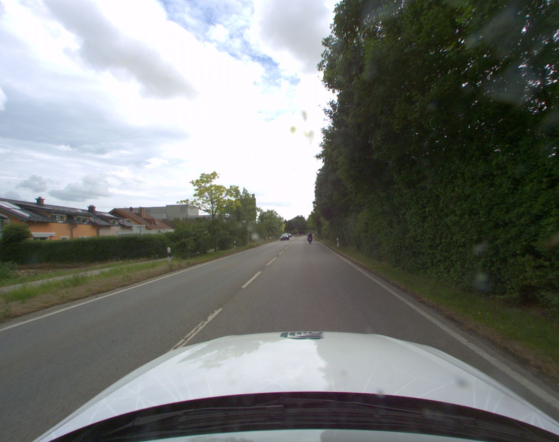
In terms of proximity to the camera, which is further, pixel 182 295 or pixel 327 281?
pixel 327 281

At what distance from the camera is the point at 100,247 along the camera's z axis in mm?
22080

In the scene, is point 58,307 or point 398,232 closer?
point 58,307

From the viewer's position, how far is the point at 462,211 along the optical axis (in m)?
5.73

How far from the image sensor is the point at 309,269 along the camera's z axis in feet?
34.5

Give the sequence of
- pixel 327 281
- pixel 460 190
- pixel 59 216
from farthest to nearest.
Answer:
pixel 59 216, pixel 327 281, pixel 460 190

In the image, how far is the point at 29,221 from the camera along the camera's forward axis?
2771cm

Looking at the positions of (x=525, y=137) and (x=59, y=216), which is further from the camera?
(x=59, y=216)

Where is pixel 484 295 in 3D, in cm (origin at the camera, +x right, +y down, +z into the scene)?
(448, 159, 536)

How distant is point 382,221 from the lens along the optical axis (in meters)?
11.1

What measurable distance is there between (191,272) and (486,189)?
35.6 ft

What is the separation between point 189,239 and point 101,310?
41.1ft

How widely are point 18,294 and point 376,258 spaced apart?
13.0 m

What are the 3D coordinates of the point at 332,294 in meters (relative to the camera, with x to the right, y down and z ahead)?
(1.30, 1.75, 6.22)

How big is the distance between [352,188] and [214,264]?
8325 mm

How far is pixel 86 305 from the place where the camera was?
21.1 ft

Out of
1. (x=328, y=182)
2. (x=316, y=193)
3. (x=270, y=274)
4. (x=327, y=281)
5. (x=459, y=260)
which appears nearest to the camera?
(x=459, y=260)

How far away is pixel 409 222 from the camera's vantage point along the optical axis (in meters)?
8.48

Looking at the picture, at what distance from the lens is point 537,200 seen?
3.86 m

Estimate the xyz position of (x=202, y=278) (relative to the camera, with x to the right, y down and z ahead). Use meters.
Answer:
(-2.66, 2.01, 9.44)

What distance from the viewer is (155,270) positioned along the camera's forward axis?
11.5 m

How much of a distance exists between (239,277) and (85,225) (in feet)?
119

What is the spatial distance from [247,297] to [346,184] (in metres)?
7.54
